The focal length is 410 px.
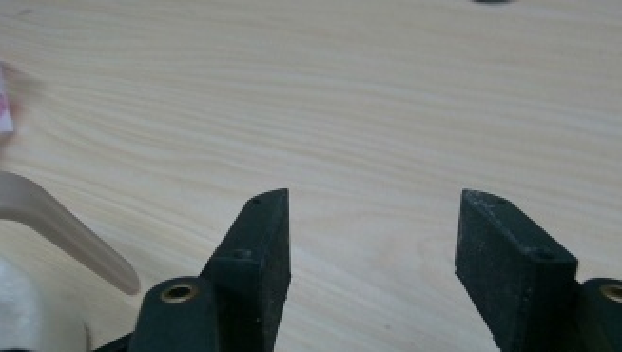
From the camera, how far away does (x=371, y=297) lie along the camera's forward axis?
0.172 meters

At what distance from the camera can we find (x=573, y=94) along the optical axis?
0.776 feet

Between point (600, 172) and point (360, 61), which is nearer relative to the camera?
point (600, 172)

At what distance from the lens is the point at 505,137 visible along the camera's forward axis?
0.221m

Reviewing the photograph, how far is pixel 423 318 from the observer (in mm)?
162

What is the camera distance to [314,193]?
0.712 ft

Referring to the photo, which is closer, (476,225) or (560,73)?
(476,225)

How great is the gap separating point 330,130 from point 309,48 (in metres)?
0.097

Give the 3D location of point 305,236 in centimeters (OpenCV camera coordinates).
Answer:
(-0.2, 3.0, 19.9)

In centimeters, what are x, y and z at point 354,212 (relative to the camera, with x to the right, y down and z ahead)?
(2.2, 1.8, 20.4)

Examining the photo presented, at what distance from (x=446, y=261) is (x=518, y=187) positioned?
0.188 feet

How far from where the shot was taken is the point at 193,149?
0.843 feet

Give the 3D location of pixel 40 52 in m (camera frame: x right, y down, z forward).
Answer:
(-0.234, -0.107, 0.380)

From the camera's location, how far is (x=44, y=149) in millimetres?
282

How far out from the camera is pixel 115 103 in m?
0.305

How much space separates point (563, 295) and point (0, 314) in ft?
0.762

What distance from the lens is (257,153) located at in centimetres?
24.6

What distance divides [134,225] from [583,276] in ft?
0.706

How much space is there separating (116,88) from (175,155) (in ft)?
0.340

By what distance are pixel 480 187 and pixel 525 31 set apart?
0.154 meters

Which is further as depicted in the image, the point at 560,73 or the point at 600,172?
the point at 560,73

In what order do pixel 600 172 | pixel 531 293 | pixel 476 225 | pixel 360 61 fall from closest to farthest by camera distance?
pixel 531 293 → pixel 476 225 → pixel 600 172 → pixel 360 61

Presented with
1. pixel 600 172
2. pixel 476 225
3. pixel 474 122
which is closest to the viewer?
pixel 476 225
